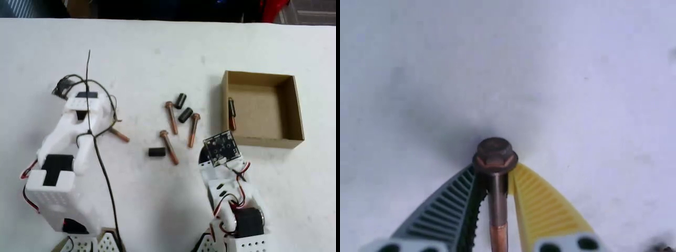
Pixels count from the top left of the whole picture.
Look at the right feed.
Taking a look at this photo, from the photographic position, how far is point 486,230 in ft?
0.468

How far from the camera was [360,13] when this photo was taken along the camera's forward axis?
9.6cm

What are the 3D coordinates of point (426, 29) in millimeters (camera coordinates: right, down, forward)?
(-35, -42, 102)

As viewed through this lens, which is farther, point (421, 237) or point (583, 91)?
point (583, 91)

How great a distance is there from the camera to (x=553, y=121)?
12.6cm

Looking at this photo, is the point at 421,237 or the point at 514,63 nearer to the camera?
the point at 421,237

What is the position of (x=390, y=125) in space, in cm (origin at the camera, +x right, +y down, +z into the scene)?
(-5.6, -0.1, 11.2)

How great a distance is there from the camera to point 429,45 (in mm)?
104

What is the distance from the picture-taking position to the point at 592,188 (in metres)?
0.145

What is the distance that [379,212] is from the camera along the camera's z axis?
0.126m

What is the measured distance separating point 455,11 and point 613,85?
0.280 feet

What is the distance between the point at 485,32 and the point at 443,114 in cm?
4.3

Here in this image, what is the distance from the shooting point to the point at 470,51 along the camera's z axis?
4.23 inches

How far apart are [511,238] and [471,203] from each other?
6.7cm

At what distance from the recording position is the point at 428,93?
4.34 inches

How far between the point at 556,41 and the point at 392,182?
4.24 inches
